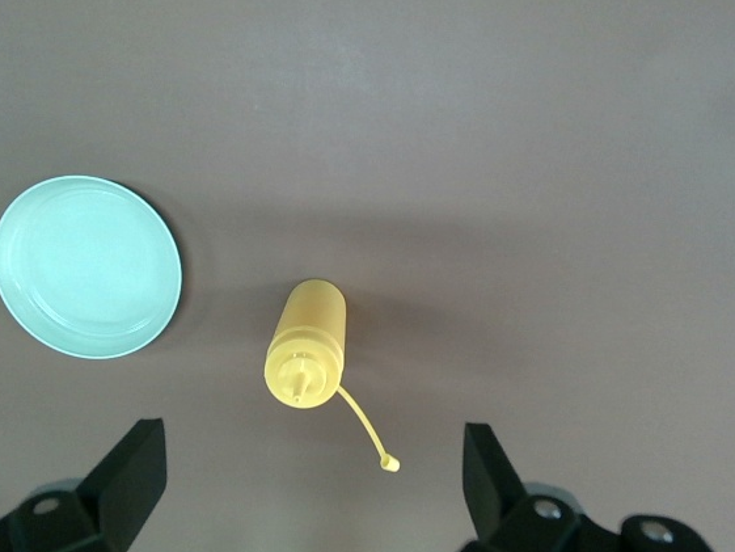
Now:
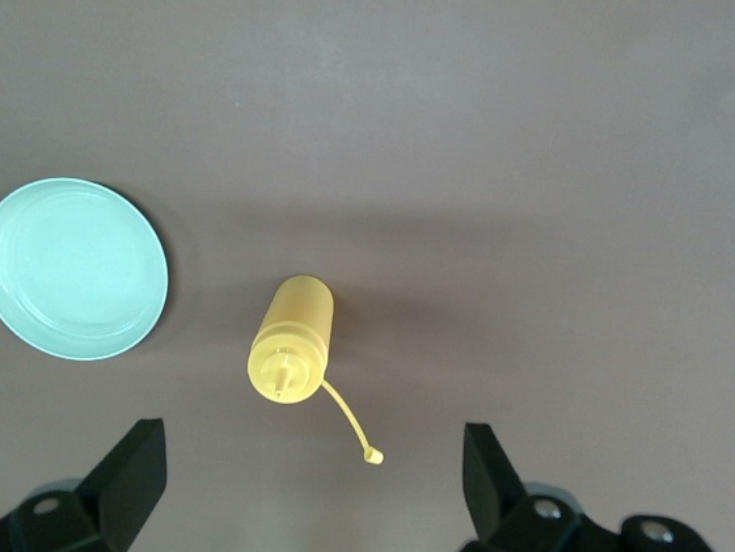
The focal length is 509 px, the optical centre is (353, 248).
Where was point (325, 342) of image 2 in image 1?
[341, 348]
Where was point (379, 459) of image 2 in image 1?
[395, 467]
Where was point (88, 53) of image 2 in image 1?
[108, 51]
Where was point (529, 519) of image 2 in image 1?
on the gripper
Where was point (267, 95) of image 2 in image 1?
[287, 98]
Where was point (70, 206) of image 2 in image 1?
[85, 204]
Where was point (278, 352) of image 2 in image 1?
[295, 356]
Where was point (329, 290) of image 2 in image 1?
[342, 295]
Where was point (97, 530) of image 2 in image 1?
on the gripper
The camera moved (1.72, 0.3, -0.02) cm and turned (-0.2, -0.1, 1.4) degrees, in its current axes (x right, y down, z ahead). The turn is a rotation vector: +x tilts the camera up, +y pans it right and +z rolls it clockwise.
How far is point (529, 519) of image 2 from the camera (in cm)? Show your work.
Match in image 1: it moves with the camera, so can't triangulate
Depth ≈ 10.1 cm
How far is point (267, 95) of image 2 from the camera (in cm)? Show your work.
Match in image 1: (287, 98)
Lens distortion: small
Without the rotation = (287, 98) rotated by (0.2, 0.1, -1.4) degrees = (284, 98)
Shift in x = 284 - 267 = 17 px
Pixels from centre = 284 - 353 = -69 px
Depth = (focal length * move right - pixels from centre * move ahead) / shift = (509 * 1.72 - (-69) * (-0.02)) / 17 = (875.48 - 1.38) / 17 = 874.1 / 17 = 51.4 cm
